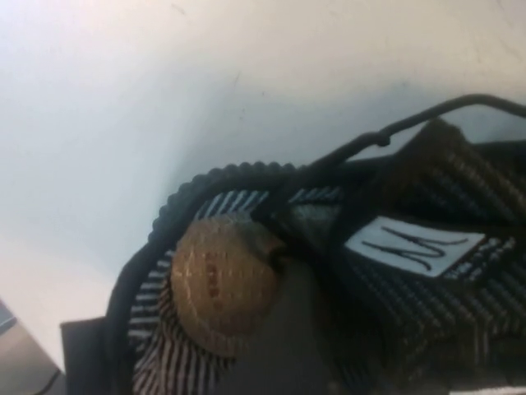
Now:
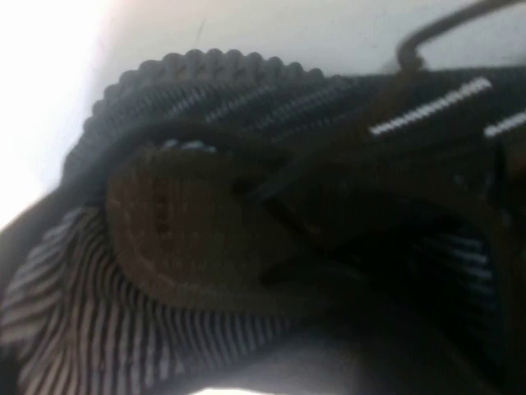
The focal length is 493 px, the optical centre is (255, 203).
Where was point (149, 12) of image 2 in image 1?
[198, 66]
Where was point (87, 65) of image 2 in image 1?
[148, 105]
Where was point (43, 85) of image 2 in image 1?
[113, 120]
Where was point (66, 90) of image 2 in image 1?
[131, 123]
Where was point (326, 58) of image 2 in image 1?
[329, 96]
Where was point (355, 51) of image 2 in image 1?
[351, 91]
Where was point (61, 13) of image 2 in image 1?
[132, 67]
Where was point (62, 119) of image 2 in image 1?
[125, 146]
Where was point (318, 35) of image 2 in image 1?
[323, 80]
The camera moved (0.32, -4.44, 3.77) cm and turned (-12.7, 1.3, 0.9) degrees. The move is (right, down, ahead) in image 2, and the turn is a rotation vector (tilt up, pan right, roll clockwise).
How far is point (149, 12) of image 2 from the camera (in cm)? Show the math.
Same point in image 1: (198, 66)
Lens distortion: small
With the camera's turn undone = (198, 66) rotated by (12.7, -1.3, -0.9) degrees = (177, -61)
Parallax in y = -61 - 12 = -73 px
Pixels from centre = -61 - 203 = -264 px
Depth = (focal length * move down - pixels from centre * move ahead) / parallax = (493 * (-4.44) - (-264) * 3.77) / (-73) = (-2188.92 - (-995.28)) / (-73) = -1193.64 / (-73) = 16.4 cm
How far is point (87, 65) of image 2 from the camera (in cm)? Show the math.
Same point in image 1: (148, 105)
Lens distortion: small
With the camera's turn undone = (148, 105) rotated by (12.7, -1.3, -0.9) degrees = (125, -15)
Parallax in y = -15 - 65 = -80 px
Pixels from centre = -15 - 203 = -218 px
Depth = (focal length * move down - pixels from centre * move ahead) / parallax = (493 * (-4.44) - (-218) * 3.77) / (-80) = (-2188.92 - (-821.86)) / (-80) = -1367.06 / (-80) = 17.1 cm
